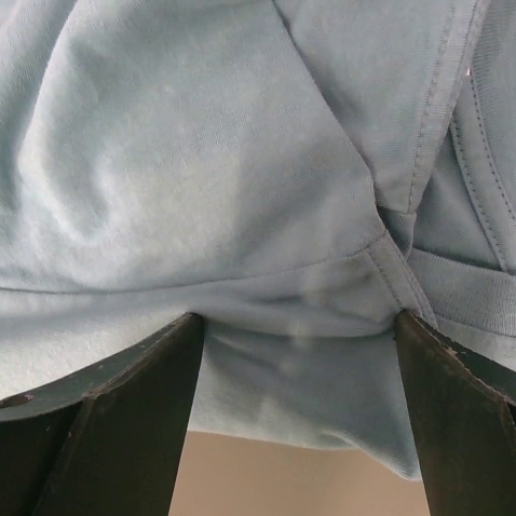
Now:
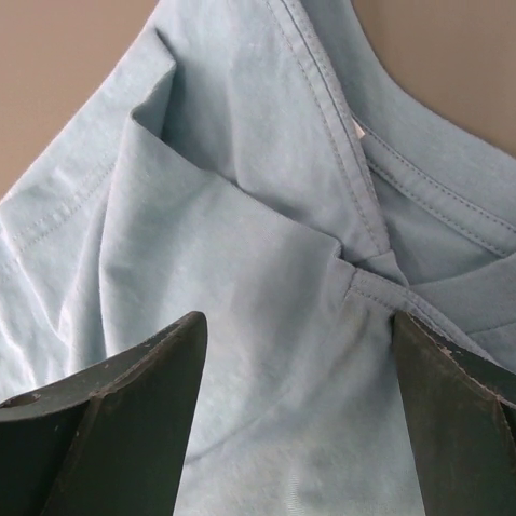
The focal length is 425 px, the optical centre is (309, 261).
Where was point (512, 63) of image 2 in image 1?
out of view
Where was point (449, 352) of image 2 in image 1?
on the gripper
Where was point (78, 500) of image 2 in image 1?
on the gripper
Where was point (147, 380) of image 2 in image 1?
on the gripper
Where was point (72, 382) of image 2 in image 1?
on the gripper
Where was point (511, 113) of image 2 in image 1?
out of view
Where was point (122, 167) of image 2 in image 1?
out of view
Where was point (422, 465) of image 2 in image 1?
on the gripper
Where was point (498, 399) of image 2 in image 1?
on the gripper
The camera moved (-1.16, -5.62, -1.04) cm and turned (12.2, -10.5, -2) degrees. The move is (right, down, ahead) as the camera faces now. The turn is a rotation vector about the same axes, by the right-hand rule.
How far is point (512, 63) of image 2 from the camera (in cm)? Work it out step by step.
Same point in image 1: out of view, so can't triangulate
Depth by eye ~ 13.8 cm
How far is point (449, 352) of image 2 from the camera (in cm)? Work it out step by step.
Same point in image 1: it moves with the camera, so can't triangulate
Depth by eye ~ 10.4 cm
